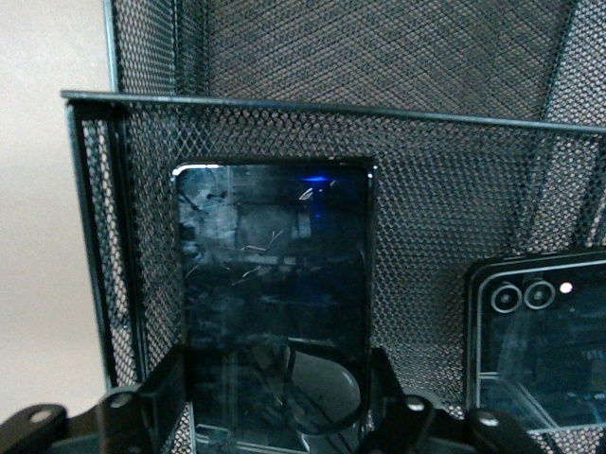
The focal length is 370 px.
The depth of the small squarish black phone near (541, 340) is 15 cm.
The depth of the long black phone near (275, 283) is 14 cm.
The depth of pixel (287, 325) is 14 cm.
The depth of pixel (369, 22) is 24 cm.
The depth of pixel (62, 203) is 27 cm.
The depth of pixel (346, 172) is 12 cm.
